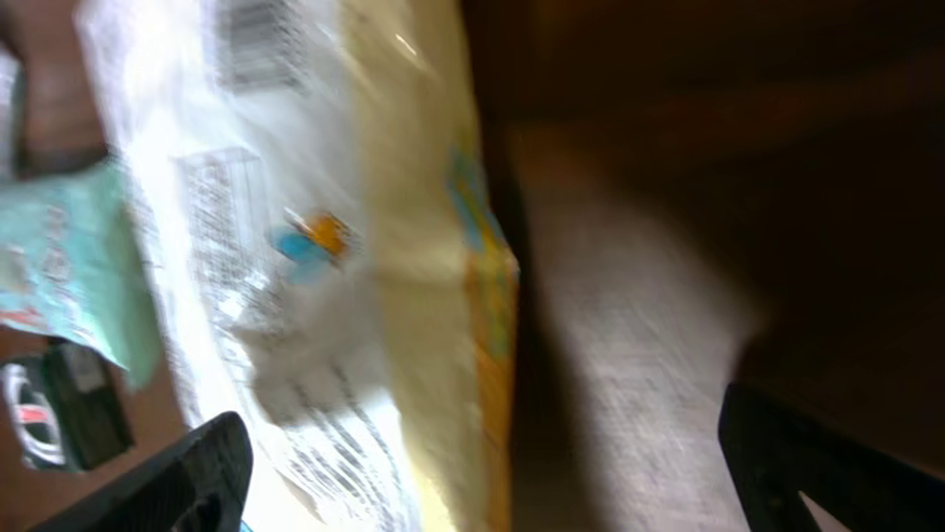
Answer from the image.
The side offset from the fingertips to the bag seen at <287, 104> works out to 1.4 in to the left.
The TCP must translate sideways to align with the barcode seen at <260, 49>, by 1.7 in to the left.
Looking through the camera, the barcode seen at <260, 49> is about 3.8 in away.
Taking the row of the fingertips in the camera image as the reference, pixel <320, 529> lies below it.
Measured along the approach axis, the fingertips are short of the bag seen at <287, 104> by 1.1 in.
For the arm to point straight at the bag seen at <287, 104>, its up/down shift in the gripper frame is 2.4 in up.
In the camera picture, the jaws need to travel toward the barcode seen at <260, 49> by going up.
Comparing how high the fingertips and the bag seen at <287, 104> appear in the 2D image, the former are lower.
